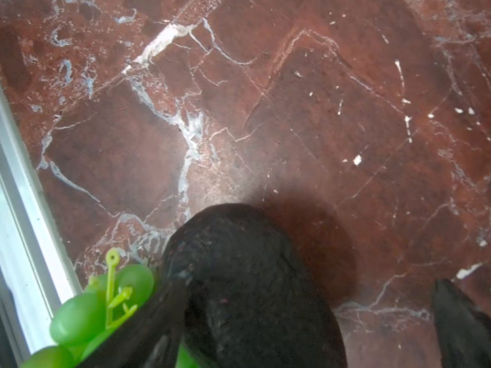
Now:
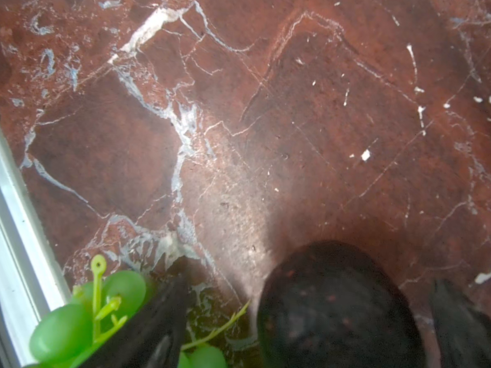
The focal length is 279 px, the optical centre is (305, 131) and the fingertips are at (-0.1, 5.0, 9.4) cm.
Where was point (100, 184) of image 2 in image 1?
[111, 185]
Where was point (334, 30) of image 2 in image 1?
[329, 46]
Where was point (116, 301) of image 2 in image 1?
[128, 291]
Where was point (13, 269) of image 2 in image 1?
[27, 265]
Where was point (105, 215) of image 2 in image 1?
[116, 214]
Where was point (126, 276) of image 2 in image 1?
[136, 270]
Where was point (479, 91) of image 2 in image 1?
[460, 103]
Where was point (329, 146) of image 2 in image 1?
[324, 151]
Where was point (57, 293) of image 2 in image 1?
[68, 287]
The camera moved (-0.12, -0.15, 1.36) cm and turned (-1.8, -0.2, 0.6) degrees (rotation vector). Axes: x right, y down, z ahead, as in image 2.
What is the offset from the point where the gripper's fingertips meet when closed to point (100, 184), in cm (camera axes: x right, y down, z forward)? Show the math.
Match in image 1: (111, 185)
Lens distortion: small
Without the rotation = (111, 185) rotated by (1.8, 0.2, -0.6) degrees = (114, 178)
Disparity in x = 114 - 100 = 14 px
Pixels from centre = 114 - 305 = -191 px
Depth = (focal length * move right - pixels from centre * move ahead) / disparity = (279 * (-0.12) - (-191) * 1.36) / 14 = (-33.48 - (-259.76)) / 14 = 226.28 / 14 = 16.2 cm
Right of the camera ≈ -12.0 cm
Down from the camera ≈ 2.8 cm
Offset = (right, down, depth) - fingertips = (-12.0, 2.8, 16.2) - (-0.1, 5.0, 9.4) = (-11.9, -2.2, 6.8) cm
Would closing now pinch that exact spot? no
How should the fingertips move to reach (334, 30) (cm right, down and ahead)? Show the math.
Match in image 1: (329, 46)
Lens distortion: small
Without the rotation = (329, 46) rotated by (1.8, 0.2, -0.6) degrees = (329, 36)
Disparity in y = 36 - 30 = 6 px, too small to triangulate
Depth by eye ≈ 14.8 cm
Right of the camera ≈ 1.5 cm
Down from the camera ≈ -5.0 cm
Offset = (right, down, depth) - fingertips = (1.5, -5.0, 14.8) - (-0.1, 5.0, 9.4) = (1.6, -10.0, 5.4) cm
Would closing now pinch that exact spot? no
